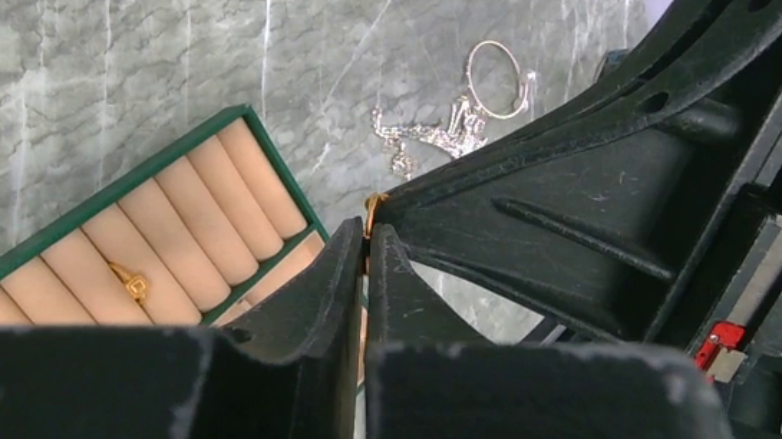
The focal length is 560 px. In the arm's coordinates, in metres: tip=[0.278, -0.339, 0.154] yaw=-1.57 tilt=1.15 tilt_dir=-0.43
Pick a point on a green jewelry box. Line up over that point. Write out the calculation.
Green jewelry box: at (69, 221)
Going straight down, the gripper lands at: (187, 227)
Error right in the image: about -0.045 m
Error up in the image: about 0.002 m
Image right, in the arm's axes = (cos(yaw), sin(yaw)) = (cos(-1.57), sin(-1.57)) = (0.001, -1.000)
Image up, in the arm's axes = (-sin(yaw), cos(yaw)) = (1.000, 0.001)
Move = error right * image right + error up * image up = -0.045 * (0.001, -1.000) + 0.002 * (1.000, 0.001) = (0.002, 0.045) m
Target = tip + move = (0.278, -0.339) + (0.002, 0.045) = (0.280, -0.294) m
Distance to move = sqrt(0.002^2 + 0.045^2) = 0.045 m
Lined up to begin with (within 0.02 m)? 0.045 >= 0.02, so no
